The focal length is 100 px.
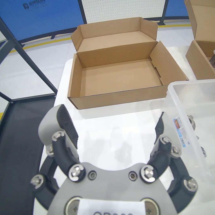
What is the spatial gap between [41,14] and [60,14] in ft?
1.009

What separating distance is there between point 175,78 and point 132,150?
0.238 m

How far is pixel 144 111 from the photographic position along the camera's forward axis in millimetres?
289

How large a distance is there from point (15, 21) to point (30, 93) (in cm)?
151.5

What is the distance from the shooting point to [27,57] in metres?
0.385

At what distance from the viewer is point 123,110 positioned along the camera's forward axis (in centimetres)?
29.8

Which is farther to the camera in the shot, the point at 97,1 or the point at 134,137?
the point at 97,1

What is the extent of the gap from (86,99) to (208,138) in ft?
1.081

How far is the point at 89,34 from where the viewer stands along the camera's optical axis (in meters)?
0.481

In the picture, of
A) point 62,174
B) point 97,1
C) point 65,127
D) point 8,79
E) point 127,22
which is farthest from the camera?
point 8,79

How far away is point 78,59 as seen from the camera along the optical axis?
357mm

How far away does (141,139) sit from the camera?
0.252 metres

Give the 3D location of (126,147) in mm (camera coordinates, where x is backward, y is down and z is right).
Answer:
(-246, 102, 47)

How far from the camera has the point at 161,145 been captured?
8.3 cm

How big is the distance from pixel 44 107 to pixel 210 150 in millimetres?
828

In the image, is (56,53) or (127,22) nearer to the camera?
(127,22)

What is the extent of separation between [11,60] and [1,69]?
0.769 feet

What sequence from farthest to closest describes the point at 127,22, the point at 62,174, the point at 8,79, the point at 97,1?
the point at 8,79 > the point at 97,1 > the point at 127,22 > the point at 62,174

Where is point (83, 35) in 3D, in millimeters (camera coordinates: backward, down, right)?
(-480, -364, -120)

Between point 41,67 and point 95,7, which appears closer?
point 95,7

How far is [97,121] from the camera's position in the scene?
288 mm

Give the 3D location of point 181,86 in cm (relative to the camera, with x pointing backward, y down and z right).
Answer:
(-20.0, -4.5, 15.4)

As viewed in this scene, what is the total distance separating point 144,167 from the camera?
61 millimetres
